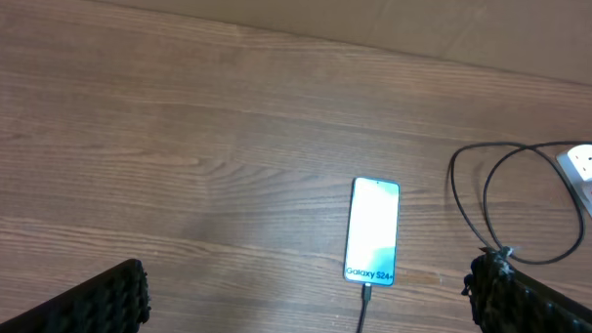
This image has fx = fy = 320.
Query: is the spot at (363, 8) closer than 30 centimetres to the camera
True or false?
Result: false
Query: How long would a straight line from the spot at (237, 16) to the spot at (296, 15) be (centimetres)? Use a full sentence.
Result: The direct distance between the spot at (237, 16) and the spot at (296, 15) works out to 10 centimetres.
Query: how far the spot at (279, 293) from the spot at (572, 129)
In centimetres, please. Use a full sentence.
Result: The spot at (279, 293) and the spot at (572, 129) sit about 61 centimetres from each other.
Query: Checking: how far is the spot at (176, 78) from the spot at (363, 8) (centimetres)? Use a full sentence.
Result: The distance of the spot at (176, 78) from the spot at (363, 8) is about 33 centimetres.
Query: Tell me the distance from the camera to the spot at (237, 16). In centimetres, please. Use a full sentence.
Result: As far as I can tell, the spot at (237, 16) is 55 centimetres from the camera.
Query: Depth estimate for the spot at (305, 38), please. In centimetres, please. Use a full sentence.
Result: Along the camera's viewing axis, the spot at (305, 38) is 57 centimetres out.
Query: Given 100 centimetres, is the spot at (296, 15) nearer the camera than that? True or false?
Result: true
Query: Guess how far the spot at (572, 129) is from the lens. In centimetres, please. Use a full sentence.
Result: The z-distance from the camera to the spot at (572, 129) is 58 centimetres.
